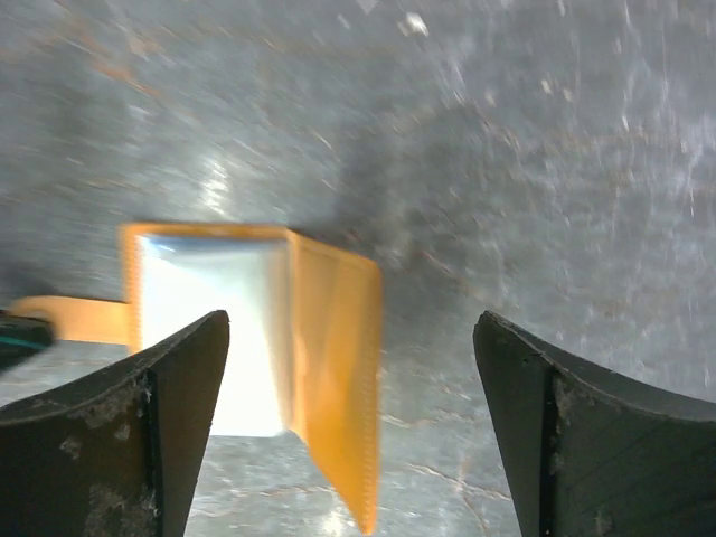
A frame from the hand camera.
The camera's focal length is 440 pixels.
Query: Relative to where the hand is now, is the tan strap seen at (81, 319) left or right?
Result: left
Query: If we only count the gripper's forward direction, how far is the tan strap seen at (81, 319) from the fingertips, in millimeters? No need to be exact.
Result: 39
